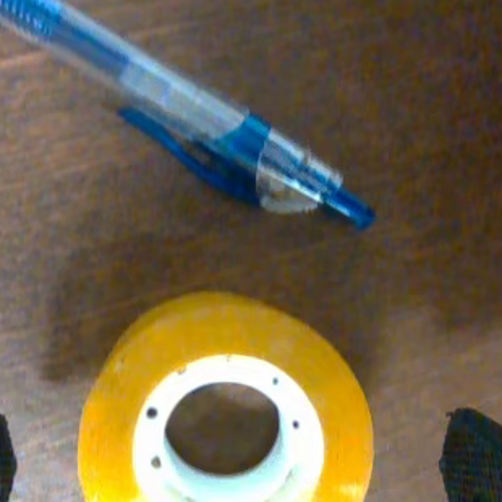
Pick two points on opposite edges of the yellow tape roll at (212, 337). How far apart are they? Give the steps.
Physical size ≈ 5.3 cm
Edges: (83, 416), (368, 416)
Apparent size = 368 - 83 = 285 px
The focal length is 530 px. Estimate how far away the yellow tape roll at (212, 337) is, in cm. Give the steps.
Depth = focal length × physical size / apparent size = 530 × 5.3 / 285 = 9.9 cm
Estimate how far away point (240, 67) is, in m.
0.11
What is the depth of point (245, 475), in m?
0.11
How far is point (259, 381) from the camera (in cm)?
9.8
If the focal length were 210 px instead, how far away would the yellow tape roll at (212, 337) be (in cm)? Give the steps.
Depth = focal length × physical size / apparent size = 210 × 5.3 / 285 = 3.9 cm
